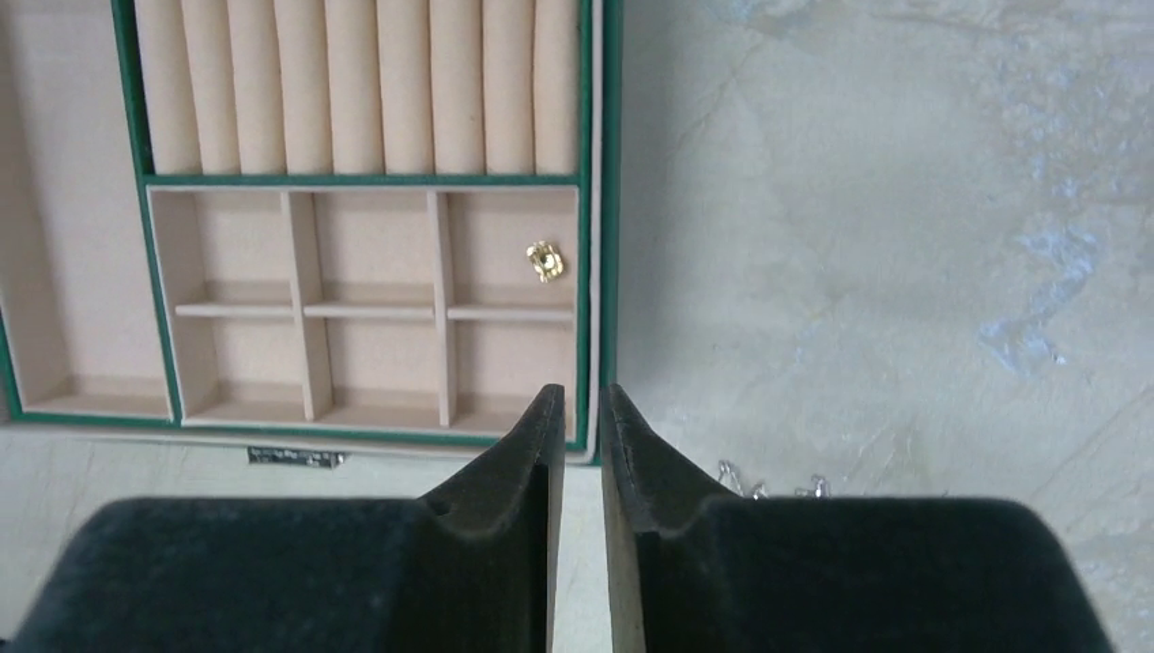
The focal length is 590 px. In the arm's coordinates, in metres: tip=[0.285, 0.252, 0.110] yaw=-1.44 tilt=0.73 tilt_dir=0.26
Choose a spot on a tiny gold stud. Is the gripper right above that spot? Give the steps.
Tiny gold stud: pixel (542, 255)
Going straight down, the gripper lands at: (597, 361)
Gap right in the image ≈ -0.020 m
Gap up in the image ≈ 0.033 m
Image right, in the arm's axes = (cos(yaw), sin(yaw)) = (cos(-1.44), sin(-1.44)) = (0.130, -0.991)
Image up, in the arm's axes = (-sin(yaw), cos(yaw)) = (0.991, 0.130)
Move = gap right × image right + gap up × image up = -0.020 × (0.130, -0.991) + 0.033 × (0.991, 0.130) = (0.030, 0.024) m
New position = tip + move = (0.285, 0.252) + (0.030, 0.024) = (0.315, 0.276) m
Length of the move = √(0.030² + 0.024²) = 0.038 m
Lined up (within 0.02 m)? 0.038 ≥ 0.02, so no
